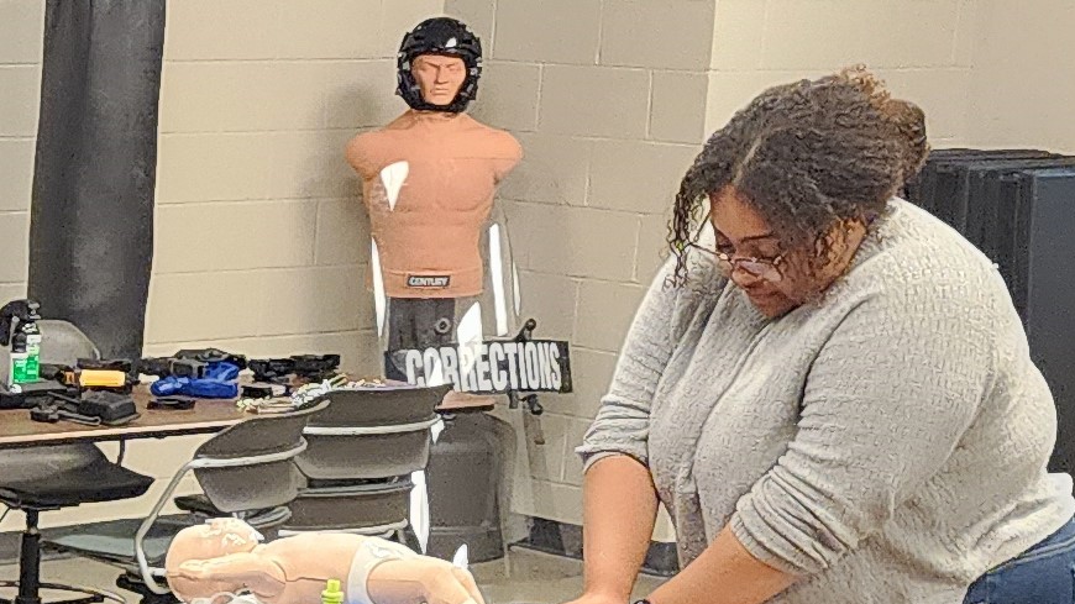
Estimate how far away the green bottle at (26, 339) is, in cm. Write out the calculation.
Edges: (25, 300), (21, 388)
Real span ≈ 18.8 cm
Span in the image = √((25 − 21)² + (388 − 300)²) = 88 px
Focal length ≈ 2370 px
Distance = focal length × real span / span in the image = 2370 × 18.8 / 88 = 506.3 cm
